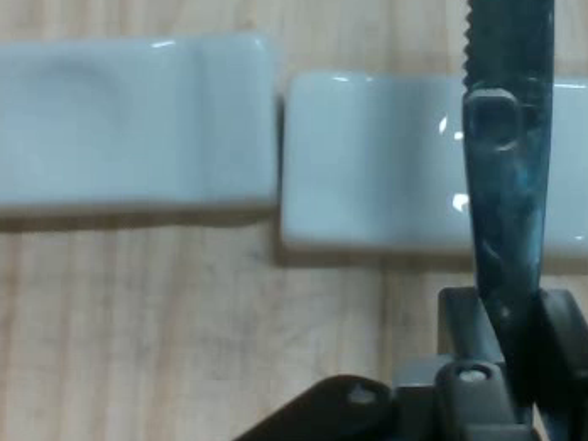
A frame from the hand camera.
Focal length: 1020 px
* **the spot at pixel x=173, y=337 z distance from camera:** 27.4 centimetres
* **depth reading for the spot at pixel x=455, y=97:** 25.4 centimetres
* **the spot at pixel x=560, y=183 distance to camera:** 25.0 centimetres
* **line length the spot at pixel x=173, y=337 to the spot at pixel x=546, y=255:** 10.0 centimetres
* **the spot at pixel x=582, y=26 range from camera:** 27.7 centimetres
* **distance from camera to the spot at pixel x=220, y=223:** 27.8 centimetres
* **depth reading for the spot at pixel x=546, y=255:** 25.5 centimetres
